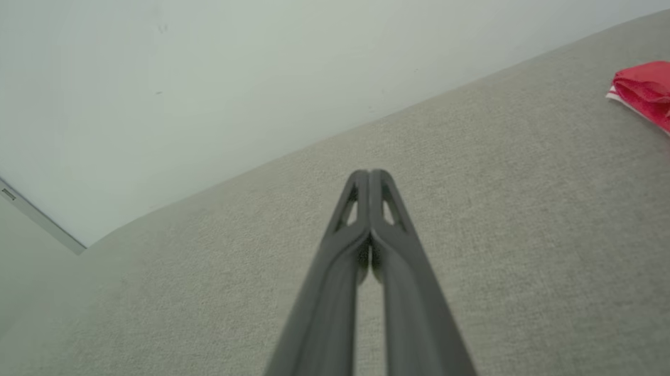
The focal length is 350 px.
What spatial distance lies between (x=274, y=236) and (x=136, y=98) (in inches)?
23.29

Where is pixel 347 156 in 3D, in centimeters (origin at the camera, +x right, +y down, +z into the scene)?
(1.6, -3.9, 42.3)

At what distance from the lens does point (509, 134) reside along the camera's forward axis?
11.61 inches

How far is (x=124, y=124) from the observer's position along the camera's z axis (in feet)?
2.67

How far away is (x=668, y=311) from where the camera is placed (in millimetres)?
151

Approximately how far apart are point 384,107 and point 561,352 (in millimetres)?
555

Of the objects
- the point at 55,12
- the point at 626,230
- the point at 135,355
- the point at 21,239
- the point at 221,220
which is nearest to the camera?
the point at 626,230

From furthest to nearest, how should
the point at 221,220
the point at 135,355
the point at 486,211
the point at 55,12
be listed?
1. the point at 55,12
2. the point at 221,220
3. the point at 135,355
4. the point at 486,211

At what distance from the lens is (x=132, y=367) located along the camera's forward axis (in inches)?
12.97

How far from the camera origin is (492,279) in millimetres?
208

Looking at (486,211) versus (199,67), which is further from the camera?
(199,67)

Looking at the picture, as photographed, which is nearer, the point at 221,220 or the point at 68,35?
the point at 221,220

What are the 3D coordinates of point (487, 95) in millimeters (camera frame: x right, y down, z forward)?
(170, -104, 371)

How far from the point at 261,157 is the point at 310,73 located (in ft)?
0.76

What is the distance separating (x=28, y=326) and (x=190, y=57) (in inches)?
20.12

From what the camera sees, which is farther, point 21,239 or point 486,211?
point 21,239

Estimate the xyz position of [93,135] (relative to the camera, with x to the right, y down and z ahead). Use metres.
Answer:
(-0.563, -0.123, 0.849)

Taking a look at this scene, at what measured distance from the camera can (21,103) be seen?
0.83 metres

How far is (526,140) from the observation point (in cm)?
27.6

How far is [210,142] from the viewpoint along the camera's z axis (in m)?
0.80

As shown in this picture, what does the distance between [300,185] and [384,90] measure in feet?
1.05

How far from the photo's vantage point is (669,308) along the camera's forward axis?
152mm

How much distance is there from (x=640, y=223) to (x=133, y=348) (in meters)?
0.42
